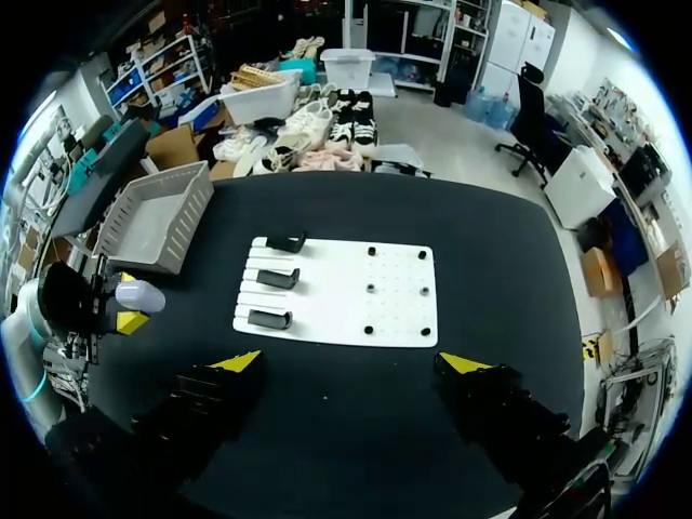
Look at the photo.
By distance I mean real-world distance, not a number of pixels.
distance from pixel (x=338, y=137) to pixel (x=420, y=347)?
81 cm

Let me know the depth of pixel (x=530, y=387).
26 cm

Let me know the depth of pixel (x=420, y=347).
30 cm

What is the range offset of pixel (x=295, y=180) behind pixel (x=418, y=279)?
10 cm

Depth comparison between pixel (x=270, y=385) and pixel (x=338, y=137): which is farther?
pixel (x=338, y=137)

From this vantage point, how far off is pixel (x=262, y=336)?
30 cm

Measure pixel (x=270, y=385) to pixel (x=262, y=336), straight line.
7 cm

